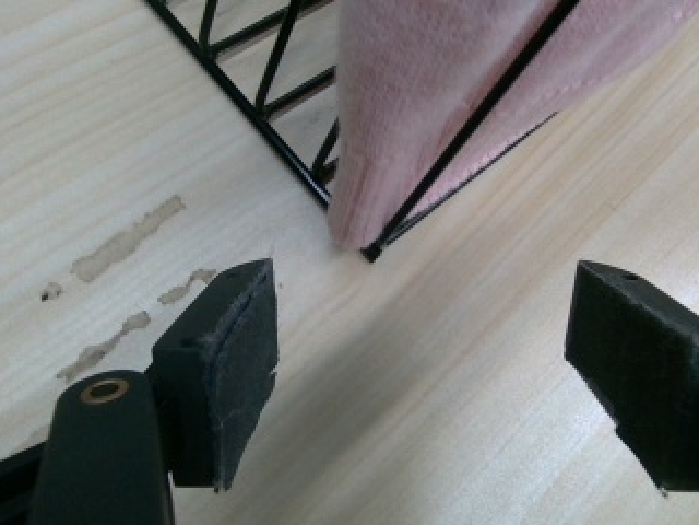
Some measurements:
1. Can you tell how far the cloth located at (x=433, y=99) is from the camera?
Close to 9.4 cm.
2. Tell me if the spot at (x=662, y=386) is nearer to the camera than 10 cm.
Yes.
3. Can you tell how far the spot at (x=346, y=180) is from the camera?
Maybe 11.9 cm.
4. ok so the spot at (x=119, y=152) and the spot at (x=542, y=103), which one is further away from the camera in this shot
The spot at (x=119, y=152) is farther.
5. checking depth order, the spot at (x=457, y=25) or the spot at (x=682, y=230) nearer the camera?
That would be the spot at (x=457, y=25).
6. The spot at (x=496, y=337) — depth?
That's 15.3 cm.
